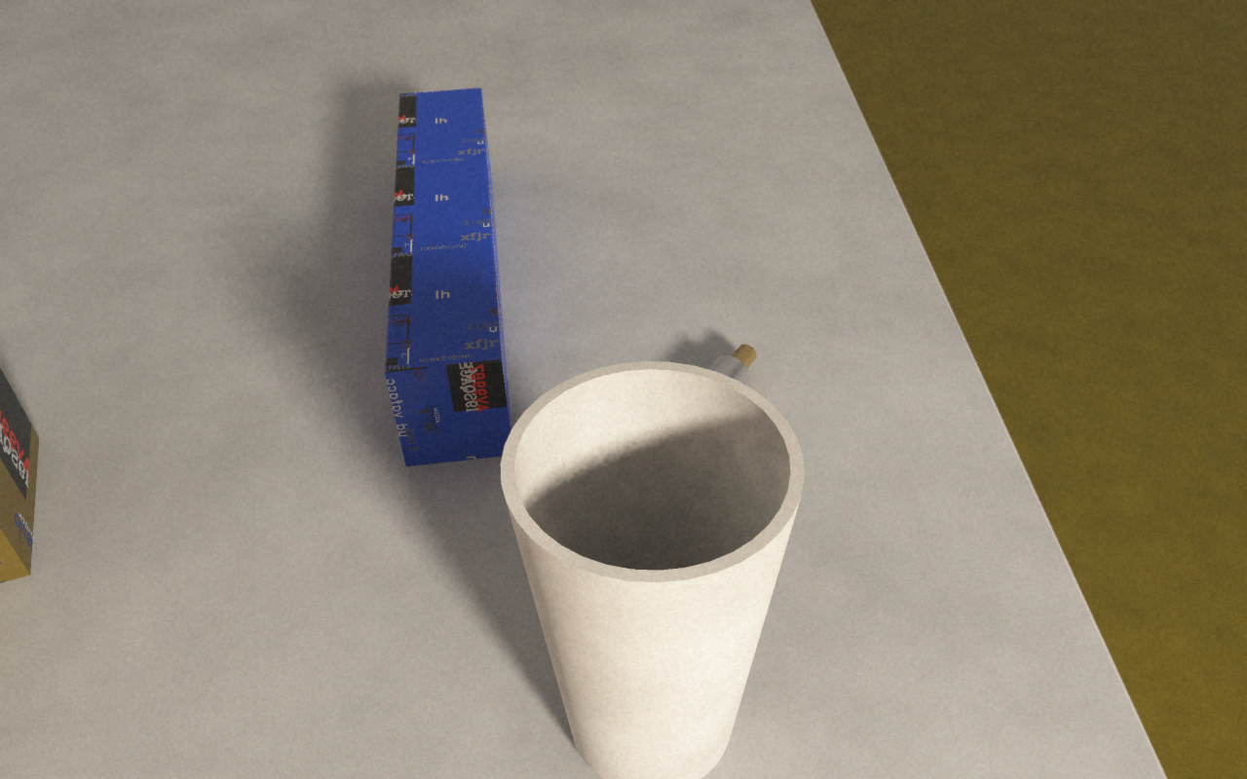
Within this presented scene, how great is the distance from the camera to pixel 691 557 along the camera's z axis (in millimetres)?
285

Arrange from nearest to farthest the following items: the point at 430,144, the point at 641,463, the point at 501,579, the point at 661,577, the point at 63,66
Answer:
1. the point at 661,577
2. the point at 641,463
3. the point at 501,579
4. the point at 430,144
5. the point at 63,66

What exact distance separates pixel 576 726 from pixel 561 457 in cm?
7.5

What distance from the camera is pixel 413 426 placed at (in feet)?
1.18

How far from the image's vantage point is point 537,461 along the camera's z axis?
0.24m

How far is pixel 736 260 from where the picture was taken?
465 mm

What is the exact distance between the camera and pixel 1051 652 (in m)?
0.31

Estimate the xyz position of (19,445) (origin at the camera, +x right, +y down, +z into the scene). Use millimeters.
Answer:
(-210, 20, 364)

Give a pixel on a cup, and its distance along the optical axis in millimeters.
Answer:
(654, 506), 277 millimeters

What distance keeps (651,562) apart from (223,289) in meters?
0.26

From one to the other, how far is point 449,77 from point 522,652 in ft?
1.29

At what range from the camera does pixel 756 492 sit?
0.825 feet

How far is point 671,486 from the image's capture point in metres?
0.27

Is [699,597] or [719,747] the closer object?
[699,597]

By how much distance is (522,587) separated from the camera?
0.33 m

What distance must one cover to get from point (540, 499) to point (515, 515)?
33 millimetres

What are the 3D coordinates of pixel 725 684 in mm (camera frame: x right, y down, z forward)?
(24, 70, 248)

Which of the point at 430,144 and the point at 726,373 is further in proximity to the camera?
the point at 430,144
